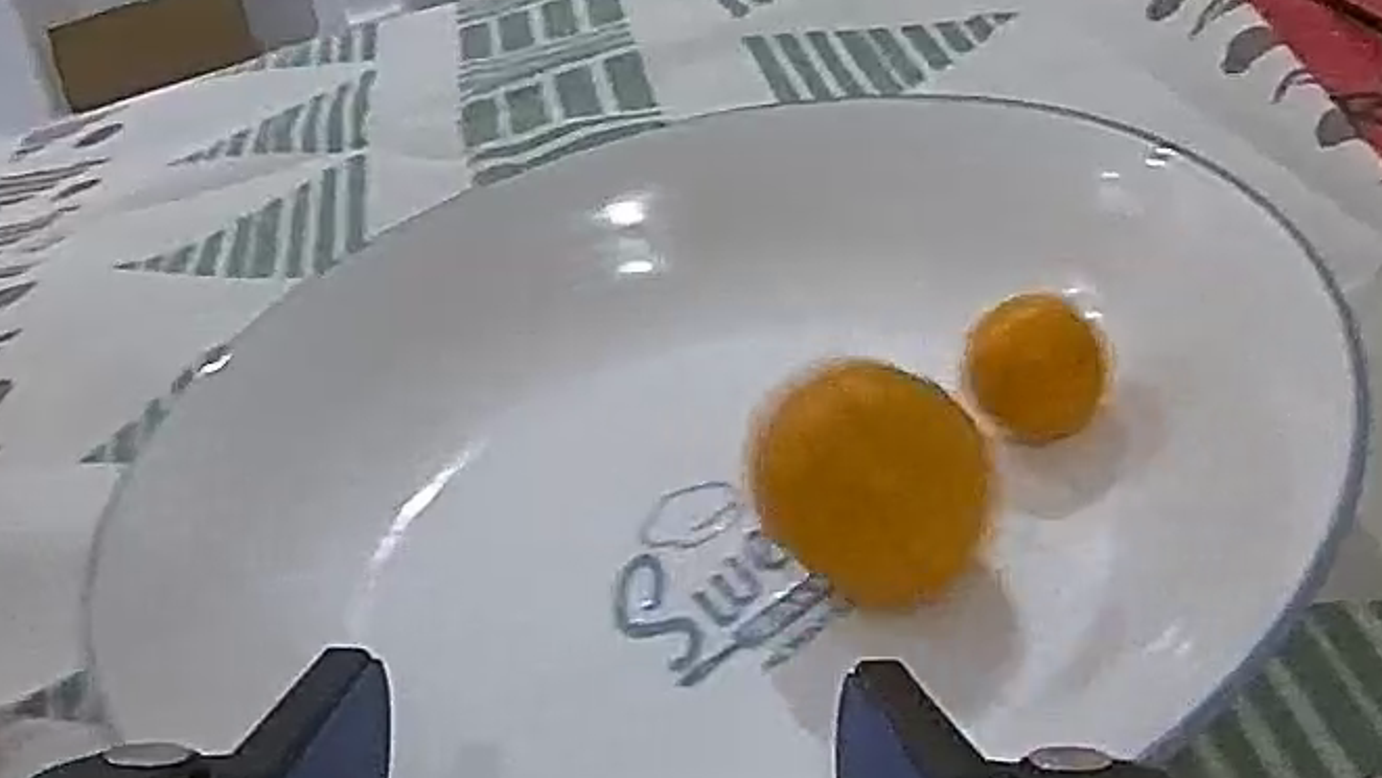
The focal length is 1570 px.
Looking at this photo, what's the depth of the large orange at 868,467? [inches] 9.3 in.
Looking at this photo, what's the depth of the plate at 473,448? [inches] 12.2 in.
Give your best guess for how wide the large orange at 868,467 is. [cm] 4.0 cm.
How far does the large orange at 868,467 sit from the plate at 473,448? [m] 0.099 m.
